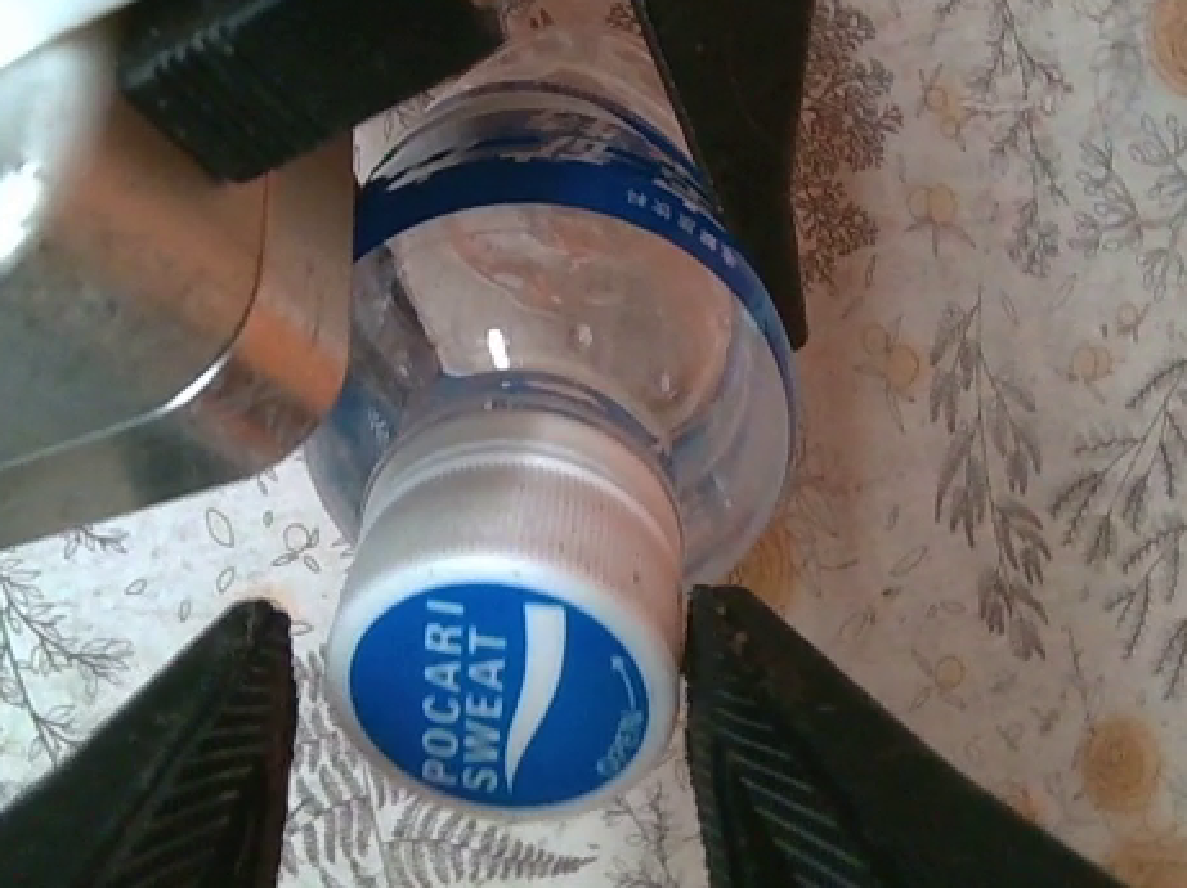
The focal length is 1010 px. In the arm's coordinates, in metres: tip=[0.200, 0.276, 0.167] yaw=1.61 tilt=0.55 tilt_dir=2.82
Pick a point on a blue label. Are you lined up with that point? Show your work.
Blue label: at (498, 693)
Going straight down, the gripper lands at: (490, 640)
Gap right in the picture ≈ -0.002 m
Gap up in the picture ≈ -0.001 m
Picture right, in the arm's axes = (cos(yaw), sin(yaw)) = (cos(1.61), sin(1.61)) = (-0.039, 0.999)
Picture up, in the arm's axes = (-sin(yaw), cos(yaw)) = (-0.999, -0.039)
Move = gap right × picture right + gap up × picture up = -0.002 × (-0.039, 0.999) + (-0.001) × (-0.999, -0.039) = (0.001, -0.002) m
Target = tip + move = (0.200, 0.276) + (0.001, -0.002) = (0.201, 0.274) m
Distance to move = √(0.001² + (-0.002)²) = 0.002 m
Lined up (within 0.02 m)? 0.002 < 0.02, so yes
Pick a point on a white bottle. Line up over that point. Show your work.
White bottle: at (554, 449)
Going straight down, the gripper lands at: (490, 640)
Gap right in the picture ≈ 0.005 m
Gap up in the picture ≈ 0.018 m
Picture right, in the arm's axes = (cos(yaw), sin(yaw)) = (cos(1.61), sin(1.61)) = (-0.039, 0.999)
Picture up, in the arm's axes = (-sin(yaw), cos(yaw)) = (-0.999, -0.039)
Move = gap right × picture right + gap up × picture up = 0.005 × (-0.039, 0.999) + 0.018 × (-0.999, -0.039) = (-0.018, 0.004) m
Target = tip + move = (0.200, 0.276) + (-0.018, 0.004) = (0.182, 0.280) m
Distance to move = √((-0.018)² + 0.004²) = 0.018 m
Lined up before moving (within 0.02 m)? 0.018 < 0.02, so yes
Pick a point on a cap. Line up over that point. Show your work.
Cap: at (508, 624)
Going straight down, the gripper lands at: (490, 640)
Gap right in the picture ≈ -0.002 m
Gap up in the picture ≈ 0.005 m
Picture right, in the arm's axes = (cos(yaw), sin(yaw)) = (cos(1.61), sin(1.61)) = (-0.039, 0.999)
Picture up, in the arm's axes = (-sin(yaw), cos(yaw)) = (-0.999, -0.039)
Move = gap right × picture right + gap up × picture up = -0.002 × (-0.039, 0.999) + 0.005 × (-0.999, -0.039) = (-0.005, -0.002) m
Target = tip + move = (0.200, 0.276) + (-0.005, -0.002) = (0.195, 0.274) m
Distance to move = √((-0.005)² + (-0.002)²) = 0.005 m
Lined up before moving (within 0.02 m)? 0.005 < 0.02, so yes
